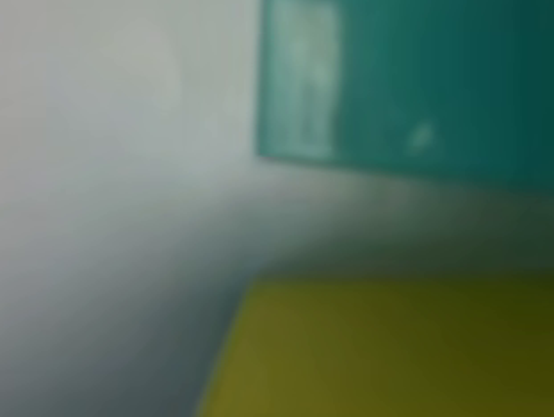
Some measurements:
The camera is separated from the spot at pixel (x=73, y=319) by 12.3 centimetres.
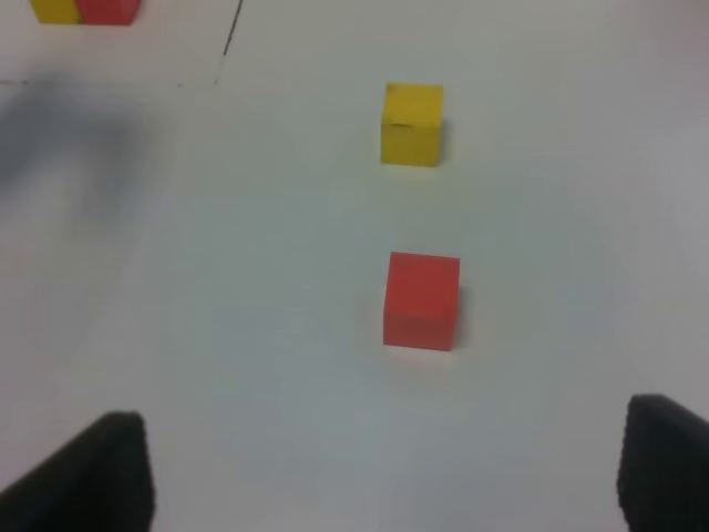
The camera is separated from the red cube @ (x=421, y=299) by 37.1 centimetres.
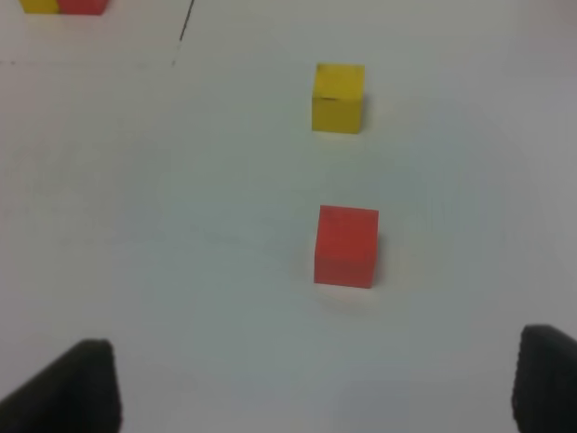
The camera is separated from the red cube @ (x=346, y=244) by 37.1 centimetres.
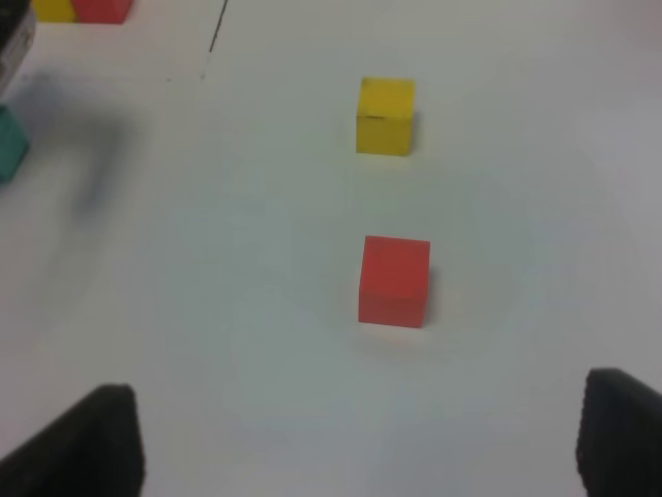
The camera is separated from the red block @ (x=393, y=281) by 37.1 centimetres.
